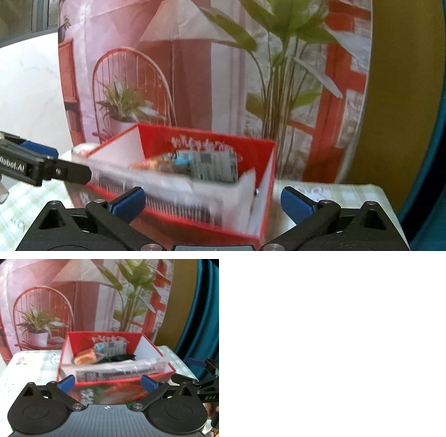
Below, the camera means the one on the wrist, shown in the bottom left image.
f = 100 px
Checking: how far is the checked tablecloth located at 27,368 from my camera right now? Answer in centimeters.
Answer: 33.2 cm or so.
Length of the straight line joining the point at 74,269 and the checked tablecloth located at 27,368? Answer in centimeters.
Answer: About 48.0 cm apart.
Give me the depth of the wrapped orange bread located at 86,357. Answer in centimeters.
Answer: The wrapped orange bread located at 86,357 sits about 32.4 cm away.
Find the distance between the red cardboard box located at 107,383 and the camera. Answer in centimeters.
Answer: It's 19.4 cm away.
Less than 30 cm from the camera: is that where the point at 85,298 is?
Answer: No.
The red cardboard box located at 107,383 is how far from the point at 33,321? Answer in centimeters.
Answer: Around 51.1 cm.
